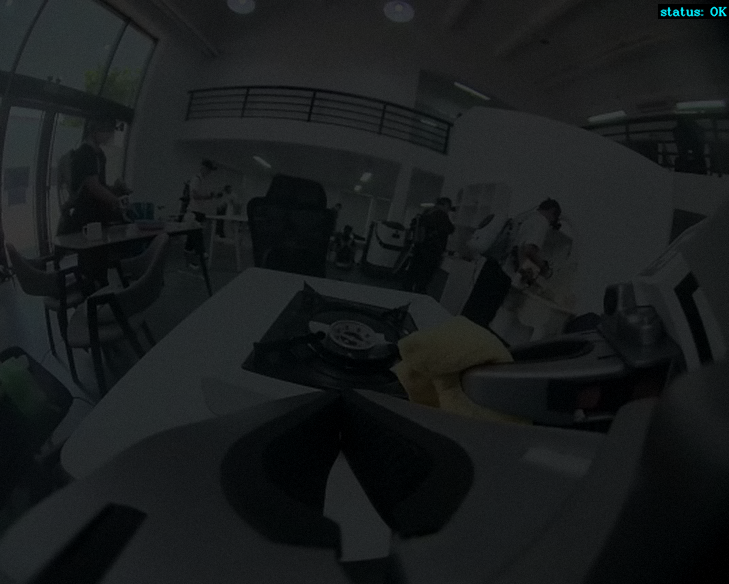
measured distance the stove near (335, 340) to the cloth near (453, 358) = 153 millimetres.
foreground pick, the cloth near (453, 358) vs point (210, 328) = The cloth near (453, 358).
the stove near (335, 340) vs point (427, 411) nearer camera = Point (427, 411).
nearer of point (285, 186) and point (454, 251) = Point (285, 186).
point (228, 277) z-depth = 2356 millimetres.
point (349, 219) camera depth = 5249 millimetres.
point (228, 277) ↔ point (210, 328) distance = 2536 millimetres.
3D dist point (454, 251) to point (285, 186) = 2678 millimetres.
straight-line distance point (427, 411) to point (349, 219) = 5554 millimetres.
